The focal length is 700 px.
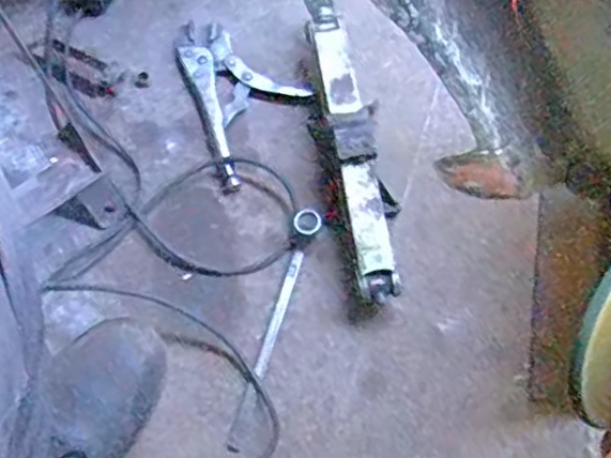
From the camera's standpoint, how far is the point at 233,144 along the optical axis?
0.783m

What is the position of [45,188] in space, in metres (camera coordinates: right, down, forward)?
(-0.264, -0.041, 0.715)

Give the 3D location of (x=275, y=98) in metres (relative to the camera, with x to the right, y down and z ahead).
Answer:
(-0.035, -0.151, 0.805)

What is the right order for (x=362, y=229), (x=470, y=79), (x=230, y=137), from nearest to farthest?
(x=470, y=79), (x=362, y=229), (x=230, y=137)

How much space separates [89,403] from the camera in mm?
652

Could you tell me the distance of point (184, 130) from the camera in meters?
0.794

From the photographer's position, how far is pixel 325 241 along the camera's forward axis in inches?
29.70

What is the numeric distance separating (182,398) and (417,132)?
38.8 cm

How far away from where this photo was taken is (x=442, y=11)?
179 mm

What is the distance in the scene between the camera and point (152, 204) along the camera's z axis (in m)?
0.769

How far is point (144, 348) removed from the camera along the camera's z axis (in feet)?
2.212

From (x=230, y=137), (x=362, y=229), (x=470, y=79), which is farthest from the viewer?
(x=230, y=137)

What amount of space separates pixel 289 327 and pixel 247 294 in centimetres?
5.6

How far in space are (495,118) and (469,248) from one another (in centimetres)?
56.0

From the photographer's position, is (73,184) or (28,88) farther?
(28,88)

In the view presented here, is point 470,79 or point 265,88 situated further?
point 265,88

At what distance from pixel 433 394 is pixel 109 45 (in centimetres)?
53.5

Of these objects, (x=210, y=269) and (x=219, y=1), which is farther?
(x=219, y=1)

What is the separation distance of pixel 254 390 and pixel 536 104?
1.761 ft

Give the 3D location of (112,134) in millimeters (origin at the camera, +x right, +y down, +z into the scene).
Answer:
(-218, -108, 794)

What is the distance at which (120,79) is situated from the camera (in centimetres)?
80.7

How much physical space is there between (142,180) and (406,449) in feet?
1.302

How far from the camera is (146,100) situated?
807mm
